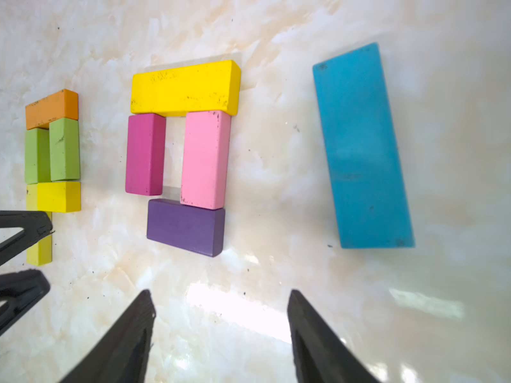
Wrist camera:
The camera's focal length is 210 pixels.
gripper aperture needed for the purple block at <184, 226>? A rough figure will do. Tell me briefly.
=> My estimate is 1 in.
What is the distance between the camera and the pink block at <208, 125>? A rough figure will do. Tell me briefly.
=> Depth: 6 in.
which of the purple block at <184, 226> and the orange block at <57, 107> does the camera see from farther away
Tell me briefly.
=> The orange block is deeper.
